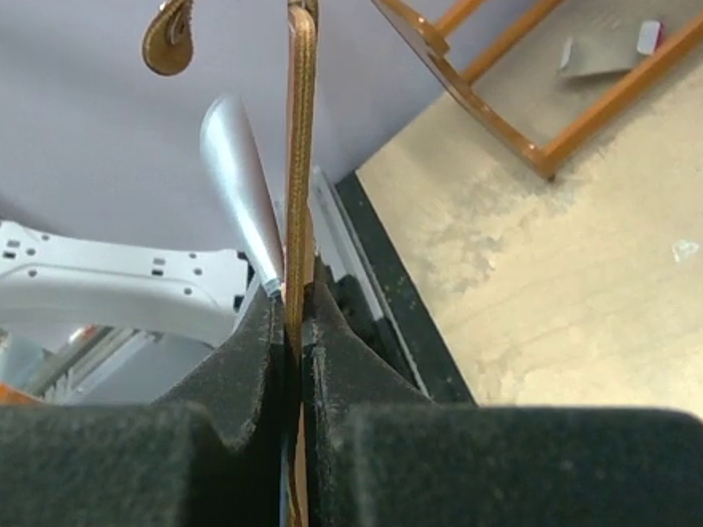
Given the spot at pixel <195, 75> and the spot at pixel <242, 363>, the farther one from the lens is the spot at pixel <195, 75>.
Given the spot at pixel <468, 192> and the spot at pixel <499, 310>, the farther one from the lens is the spot at pixel <468, 192>.
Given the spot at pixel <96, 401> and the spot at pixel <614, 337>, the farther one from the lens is the spot at pixel <96, 401>.
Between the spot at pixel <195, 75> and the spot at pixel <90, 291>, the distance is 31.8 cm.
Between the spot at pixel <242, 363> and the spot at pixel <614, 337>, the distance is 40.0 cm.
